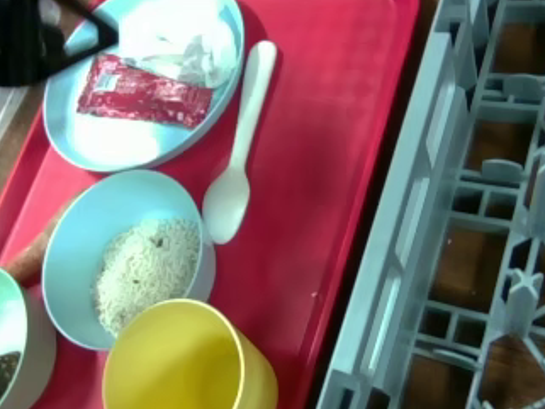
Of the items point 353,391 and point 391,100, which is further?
point 391,100

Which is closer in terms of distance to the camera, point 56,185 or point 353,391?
point 353,391

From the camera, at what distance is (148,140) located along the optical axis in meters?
0.432

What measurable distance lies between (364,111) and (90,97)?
0.786 ft

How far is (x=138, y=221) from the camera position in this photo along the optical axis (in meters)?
0.385

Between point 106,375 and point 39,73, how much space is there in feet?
0.536

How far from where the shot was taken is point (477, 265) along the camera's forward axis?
315 millimetres

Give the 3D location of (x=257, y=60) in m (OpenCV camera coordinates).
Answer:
(-0.012, -0.107, 0.420)

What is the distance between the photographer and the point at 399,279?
262mm

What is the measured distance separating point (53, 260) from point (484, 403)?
274 mm

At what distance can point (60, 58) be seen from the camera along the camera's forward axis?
313 mm

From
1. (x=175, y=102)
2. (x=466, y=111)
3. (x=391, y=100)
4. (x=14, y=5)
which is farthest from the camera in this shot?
(x=175, y=102)

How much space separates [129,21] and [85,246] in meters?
0.223

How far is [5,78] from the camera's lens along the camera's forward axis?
282mm

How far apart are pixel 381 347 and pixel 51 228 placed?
0.264m

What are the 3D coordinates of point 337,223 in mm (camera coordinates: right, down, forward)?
(40, 12, 354)

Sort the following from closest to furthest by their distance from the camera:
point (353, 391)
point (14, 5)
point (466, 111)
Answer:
point (353, 391), point (14, 5), point (466, 111)

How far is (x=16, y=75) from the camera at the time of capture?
283 millimetres

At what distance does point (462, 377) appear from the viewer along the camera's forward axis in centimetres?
29.3

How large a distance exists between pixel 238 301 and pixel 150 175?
0.100m

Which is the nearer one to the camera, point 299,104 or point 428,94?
point 428,94

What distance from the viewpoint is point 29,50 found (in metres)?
0.281

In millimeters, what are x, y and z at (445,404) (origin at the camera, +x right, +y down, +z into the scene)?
(91, 106, 291)
